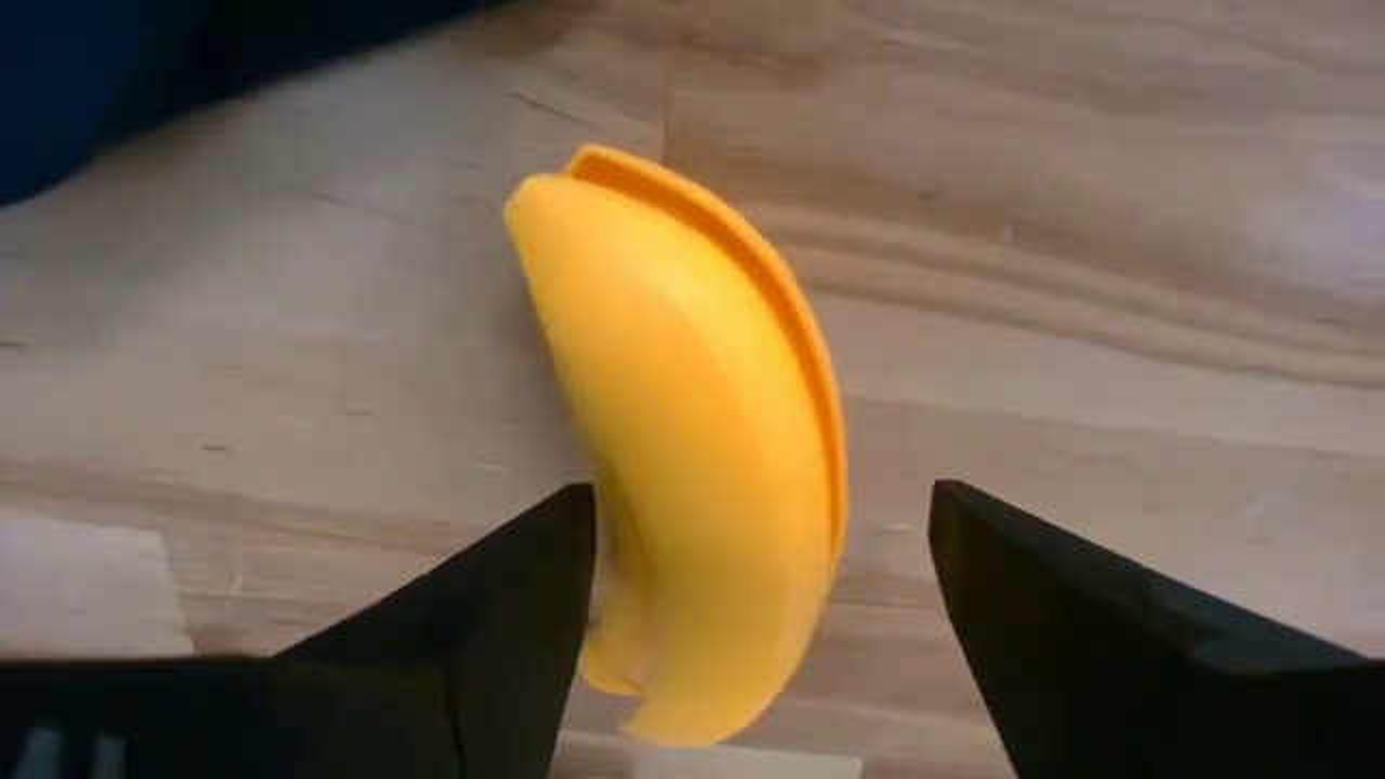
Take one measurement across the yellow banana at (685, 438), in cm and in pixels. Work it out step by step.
Real span ≈ 3.7 cm
Endpoints: (590, 454), (839, 413)
Apparent span = √((839 − 590)² + (454 − 413)²) = 252 px
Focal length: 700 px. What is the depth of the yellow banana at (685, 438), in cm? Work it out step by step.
Depth = focal length × real span / apparent span = 700 × 3.7 / 252 = 10.3 cm
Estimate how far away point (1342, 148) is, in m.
0.10
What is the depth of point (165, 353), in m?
0.11
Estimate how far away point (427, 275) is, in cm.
10.7
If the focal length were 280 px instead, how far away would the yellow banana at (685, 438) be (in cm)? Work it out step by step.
Depth = focal length × real span / apparent span = 280 × 3.7 / 252 = 4.1 cm
